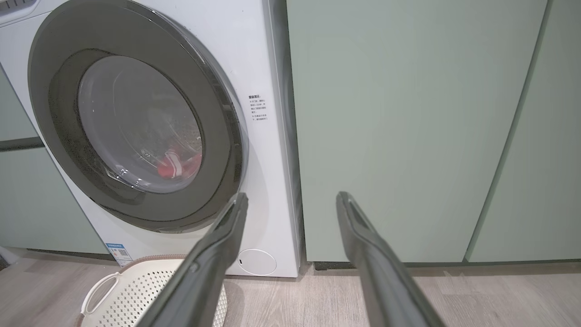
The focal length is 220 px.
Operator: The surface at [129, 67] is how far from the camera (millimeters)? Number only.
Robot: 456
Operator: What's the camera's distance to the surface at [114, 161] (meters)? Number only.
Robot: 0.581
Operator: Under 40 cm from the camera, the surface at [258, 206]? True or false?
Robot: False
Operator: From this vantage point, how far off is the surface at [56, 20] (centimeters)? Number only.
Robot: 36.1
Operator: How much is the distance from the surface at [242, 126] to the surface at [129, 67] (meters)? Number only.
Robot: 0.269
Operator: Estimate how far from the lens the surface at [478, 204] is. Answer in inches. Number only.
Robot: 20.5
